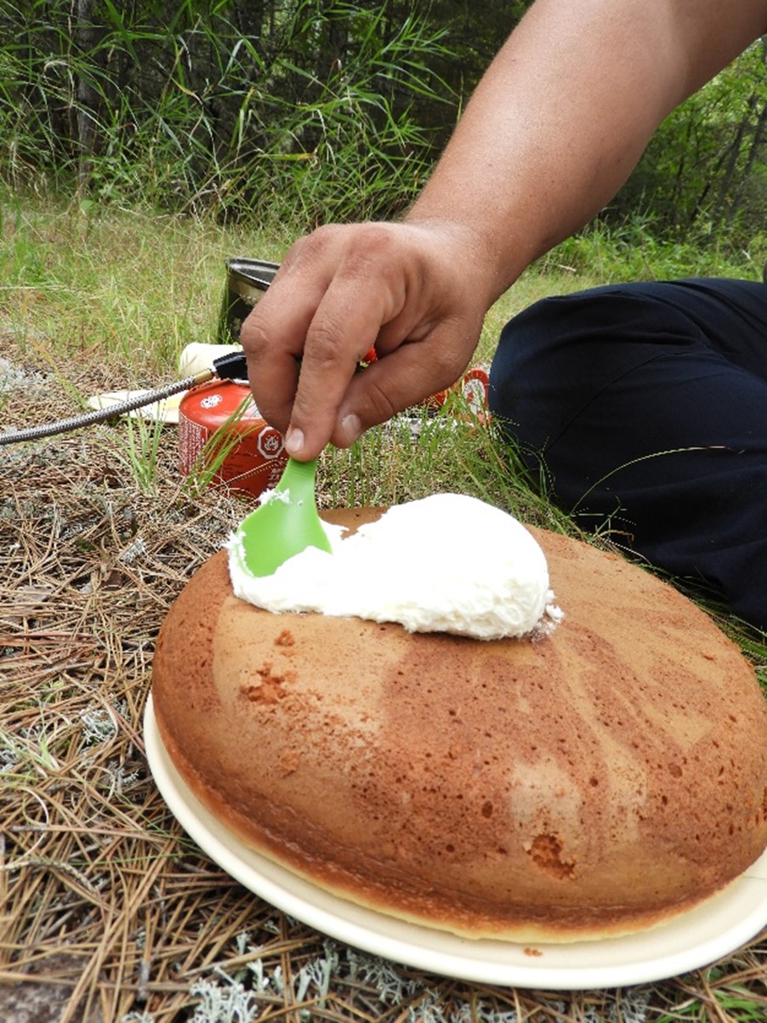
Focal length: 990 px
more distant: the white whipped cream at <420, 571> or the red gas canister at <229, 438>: The red gas canister
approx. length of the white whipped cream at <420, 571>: 13.9 centimeters
